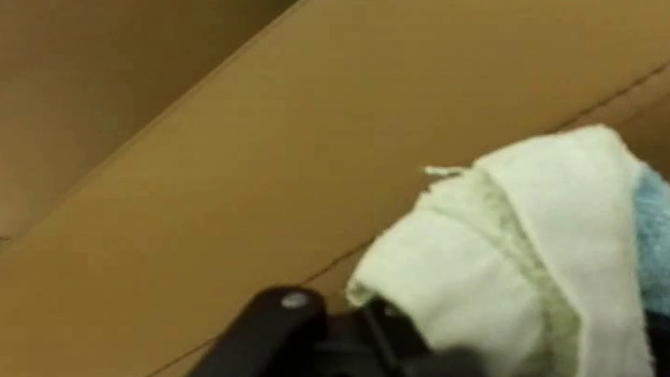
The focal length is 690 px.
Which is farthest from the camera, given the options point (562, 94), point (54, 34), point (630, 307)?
point (54, 34)

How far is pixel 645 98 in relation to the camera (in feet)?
0.466

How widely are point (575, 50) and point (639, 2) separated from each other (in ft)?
0.053

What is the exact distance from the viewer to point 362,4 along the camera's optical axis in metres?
0.202

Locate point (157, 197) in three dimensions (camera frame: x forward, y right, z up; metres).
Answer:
(0.235, -0.059, -0.003)

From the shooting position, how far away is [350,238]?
0.577ft

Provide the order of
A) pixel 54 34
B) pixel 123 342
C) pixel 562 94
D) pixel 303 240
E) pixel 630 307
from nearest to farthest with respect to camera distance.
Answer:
pixel 630 307
pixel 562 94
pixel 303 240
pixel 123 342
pixel 54 34

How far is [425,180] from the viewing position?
0.166m

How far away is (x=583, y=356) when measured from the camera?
0.115 m

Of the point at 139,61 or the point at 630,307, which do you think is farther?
the point at 139,61

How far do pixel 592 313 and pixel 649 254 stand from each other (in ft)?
0.078

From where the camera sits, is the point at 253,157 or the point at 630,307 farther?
the point at 253,157

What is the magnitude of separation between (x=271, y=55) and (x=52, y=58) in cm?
20.7

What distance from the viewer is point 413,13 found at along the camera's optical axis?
18.8cm

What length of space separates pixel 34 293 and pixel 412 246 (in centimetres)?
18.8

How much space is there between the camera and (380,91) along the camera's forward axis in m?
0.186

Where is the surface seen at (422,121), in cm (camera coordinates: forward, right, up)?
(17.3, 2.2, 1.7)

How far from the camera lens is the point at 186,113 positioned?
0.241 m

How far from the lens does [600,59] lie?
147 millimetres

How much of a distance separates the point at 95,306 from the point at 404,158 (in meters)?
0.125

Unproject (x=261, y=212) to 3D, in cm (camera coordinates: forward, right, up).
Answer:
(20.0, -2.1, -0.7)

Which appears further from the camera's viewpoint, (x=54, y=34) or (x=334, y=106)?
(x=54, y=34)

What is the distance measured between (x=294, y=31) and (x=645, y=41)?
0.110 m
